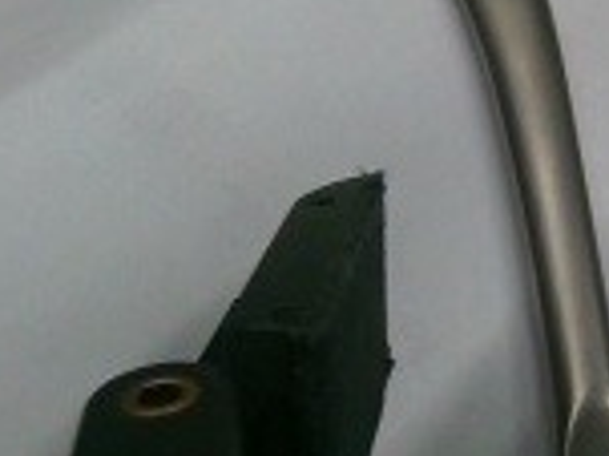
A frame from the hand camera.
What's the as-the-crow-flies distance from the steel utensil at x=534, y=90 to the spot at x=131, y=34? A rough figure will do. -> ~3 in
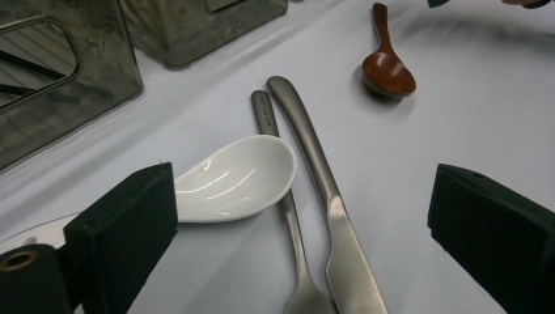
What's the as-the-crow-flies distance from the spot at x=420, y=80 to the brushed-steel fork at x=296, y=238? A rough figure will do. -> ~7 in
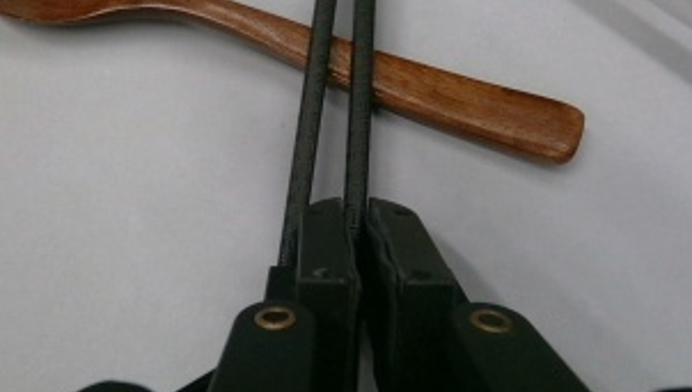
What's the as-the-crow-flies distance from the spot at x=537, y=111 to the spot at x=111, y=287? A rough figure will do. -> ~4 in
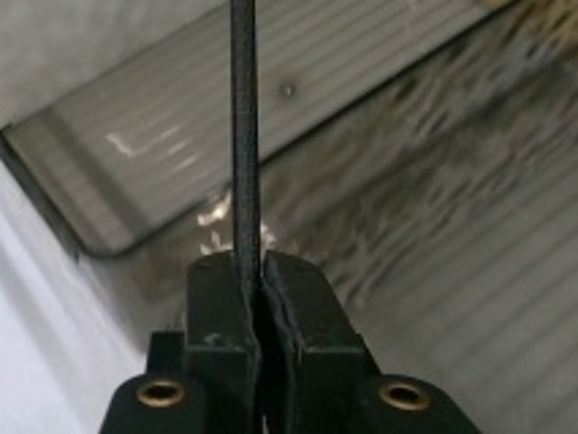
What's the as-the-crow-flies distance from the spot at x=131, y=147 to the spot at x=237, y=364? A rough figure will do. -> ~9 in
